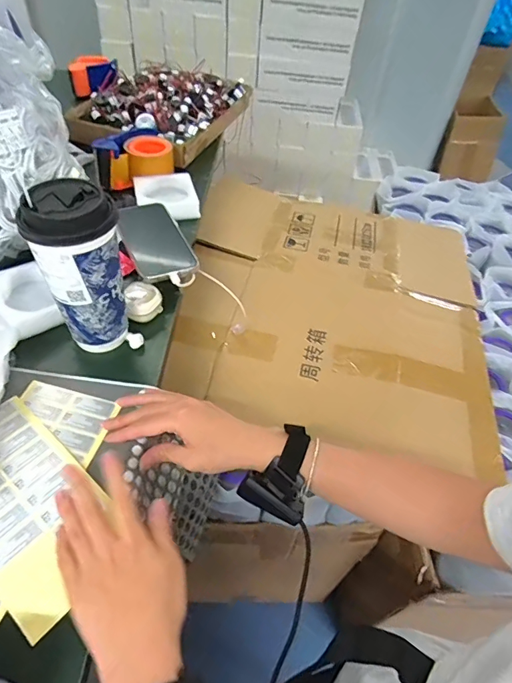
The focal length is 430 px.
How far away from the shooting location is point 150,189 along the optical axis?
0.730 meters

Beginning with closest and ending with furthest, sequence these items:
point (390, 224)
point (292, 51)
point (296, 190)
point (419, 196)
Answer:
point (390, 224) < point (419, 196) < point (292, 51) < point (296, 190)

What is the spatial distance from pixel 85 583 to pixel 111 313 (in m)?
0.260

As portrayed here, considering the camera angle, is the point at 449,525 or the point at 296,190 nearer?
the point at 449,525

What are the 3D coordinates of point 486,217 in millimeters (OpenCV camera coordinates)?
(577, -311, 1075)

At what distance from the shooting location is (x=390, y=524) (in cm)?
38.8

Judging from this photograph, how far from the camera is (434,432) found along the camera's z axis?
57.3 cm

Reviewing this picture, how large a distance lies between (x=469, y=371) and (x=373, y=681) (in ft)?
1.482

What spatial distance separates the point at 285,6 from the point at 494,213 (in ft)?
3.309

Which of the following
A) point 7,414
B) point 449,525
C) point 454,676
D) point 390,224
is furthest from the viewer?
point 390,224

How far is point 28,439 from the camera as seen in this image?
1.395 feet

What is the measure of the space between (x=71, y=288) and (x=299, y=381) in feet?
1.091

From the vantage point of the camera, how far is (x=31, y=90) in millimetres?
535

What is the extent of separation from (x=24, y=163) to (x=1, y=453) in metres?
0.333

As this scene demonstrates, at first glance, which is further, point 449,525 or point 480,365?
point 480,365

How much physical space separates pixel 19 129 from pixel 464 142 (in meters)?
2.392

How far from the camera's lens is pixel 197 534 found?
48.3cm

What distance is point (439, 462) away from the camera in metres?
0.547

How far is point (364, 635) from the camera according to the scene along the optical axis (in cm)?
41.2

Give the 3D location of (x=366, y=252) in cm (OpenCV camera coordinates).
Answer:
(21.7, -17.5, 84.0)

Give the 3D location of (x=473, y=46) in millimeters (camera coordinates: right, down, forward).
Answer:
(825, -1118, 1626)

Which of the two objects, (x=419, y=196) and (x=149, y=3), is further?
(x=149, y=3)

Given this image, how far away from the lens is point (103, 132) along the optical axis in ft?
2.745
